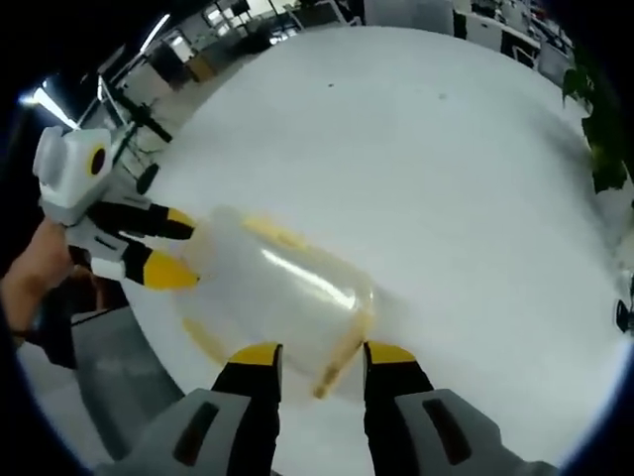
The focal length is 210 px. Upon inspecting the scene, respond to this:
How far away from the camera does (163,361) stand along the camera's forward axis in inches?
9.20

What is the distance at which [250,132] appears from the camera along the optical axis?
1.118ft

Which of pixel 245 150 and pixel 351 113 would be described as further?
pixel 245 150

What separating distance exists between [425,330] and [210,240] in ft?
0.951

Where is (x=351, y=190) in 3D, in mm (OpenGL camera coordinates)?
(36, 61, -236)

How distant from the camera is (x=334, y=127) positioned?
0.282 meters

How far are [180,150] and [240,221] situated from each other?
37.9cm

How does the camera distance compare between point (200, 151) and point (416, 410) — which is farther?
point (200, 151)

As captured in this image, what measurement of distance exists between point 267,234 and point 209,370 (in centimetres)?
19.7

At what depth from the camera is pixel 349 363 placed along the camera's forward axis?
17.5 cm

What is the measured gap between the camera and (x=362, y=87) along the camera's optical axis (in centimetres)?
30.6

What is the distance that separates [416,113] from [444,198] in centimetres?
15.8

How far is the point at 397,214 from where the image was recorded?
0.212 metres

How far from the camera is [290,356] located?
0.192m

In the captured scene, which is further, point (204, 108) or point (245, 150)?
point (204, 108)

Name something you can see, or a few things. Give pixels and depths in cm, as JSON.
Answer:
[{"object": "container", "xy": [277, 288], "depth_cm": 21.9}, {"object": "yellow latch", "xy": [338, 362], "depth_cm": 17.8}]

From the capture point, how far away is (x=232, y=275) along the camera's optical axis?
242 millimetres

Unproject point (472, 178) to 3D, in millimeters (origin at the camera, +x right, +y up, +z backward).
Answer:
(185, 79, -198)
